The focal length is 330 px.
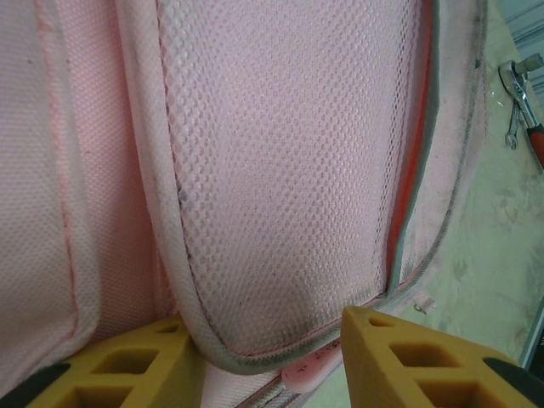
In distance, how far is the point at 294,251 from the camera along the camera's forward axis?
0.086m

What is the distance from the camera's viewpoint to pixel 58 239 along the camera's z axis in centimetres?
6.2

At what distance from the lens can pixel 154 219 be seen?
2.59 inches

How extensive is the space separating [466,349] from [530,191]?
0.426 meters

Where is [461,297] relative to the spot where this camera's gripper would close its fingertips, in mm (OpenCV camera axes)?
(165, 48, 189)

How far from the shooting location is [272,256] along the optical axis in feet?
0.271

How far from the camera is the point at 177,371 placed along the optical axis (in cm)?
6.7

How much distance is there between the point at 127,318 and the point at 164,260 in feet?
0.069

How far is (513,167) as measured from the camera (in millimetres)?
376

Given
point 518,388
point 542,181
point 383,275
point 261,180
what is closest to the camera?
point 518,388

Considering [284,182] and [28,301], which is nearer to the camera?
[28,301]

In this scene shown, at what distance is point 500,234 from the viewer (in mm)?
336

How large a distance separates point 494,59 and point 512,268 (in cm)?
24.4

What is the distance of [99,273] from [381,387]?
0.061m

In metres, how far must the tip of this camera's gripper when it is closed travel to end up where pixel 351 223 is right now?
0.037

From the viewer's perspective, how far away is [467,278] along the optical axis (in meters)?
0.292

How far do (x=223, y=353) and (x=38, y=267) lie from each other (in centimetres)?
4.2

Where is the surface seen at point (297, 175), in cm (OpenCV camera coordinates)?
(0.7, -0.7, 8.3)

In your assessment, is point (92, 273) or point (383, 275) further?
point (383, 275)

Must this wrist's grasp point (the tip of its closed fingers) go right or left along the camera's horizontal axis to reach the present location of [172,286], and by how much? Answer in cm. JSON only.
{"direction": "left", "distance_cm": 2.1}

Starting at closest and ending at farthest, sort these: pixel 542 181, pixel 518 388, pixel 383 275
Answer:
1. pixel 518 388
2. pixel 383 275
3. pixel 542 181

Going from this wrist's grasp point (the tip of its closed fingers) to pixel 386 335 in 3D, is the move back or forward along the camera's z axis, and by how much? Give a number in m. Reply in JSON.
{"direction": "back", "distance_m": 0.020}

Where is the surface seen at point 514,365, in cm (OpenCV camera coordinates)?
(4.7, 3.1, 6.2)

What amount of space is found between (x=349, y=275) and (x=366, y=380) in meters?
0.033

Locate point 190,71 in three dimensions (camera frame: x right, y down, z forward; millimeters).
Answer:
(-14, -24, 61)

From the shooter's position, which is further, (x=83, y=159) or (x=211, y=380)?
(x=211, y=380)

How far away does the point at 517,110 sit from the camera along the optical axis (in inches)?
15.76
